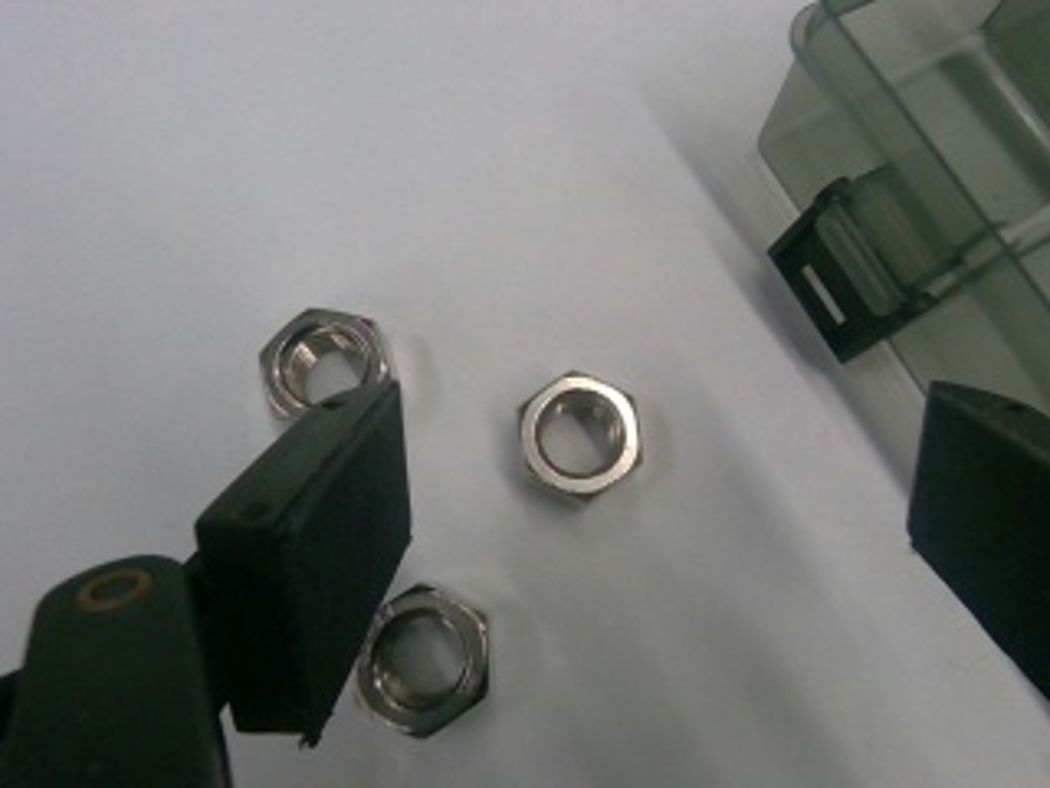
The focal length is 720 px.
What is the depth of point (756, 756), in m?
0.121
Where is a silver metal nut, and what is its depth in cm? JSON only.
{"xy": [326, 333], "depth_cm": 12.3}
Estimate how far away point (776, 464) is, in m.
0.134
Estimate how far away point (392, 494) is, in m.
0.089
